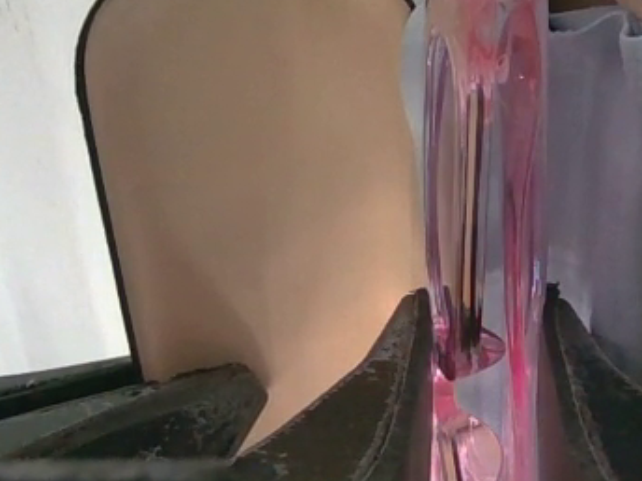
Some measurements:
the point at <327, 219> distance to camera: 172 mm
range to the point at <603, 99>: 125 mm
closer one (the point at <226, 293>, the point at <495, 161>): the point at <495, 161>
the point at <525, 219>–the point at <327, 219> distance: 51 mm
